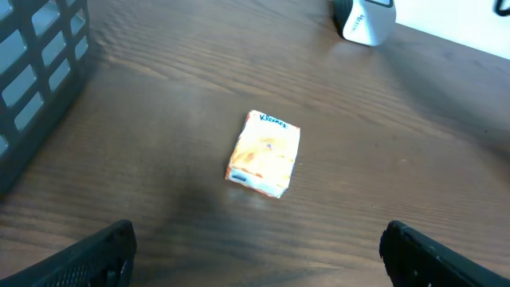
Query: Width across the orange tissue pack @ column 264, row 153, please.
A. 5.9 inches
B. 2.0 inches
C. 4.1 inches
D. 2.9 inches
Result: B
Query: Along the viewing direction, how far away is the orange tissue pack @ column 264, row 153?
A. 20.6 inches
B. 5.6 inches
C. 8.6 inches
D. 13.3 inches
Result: C
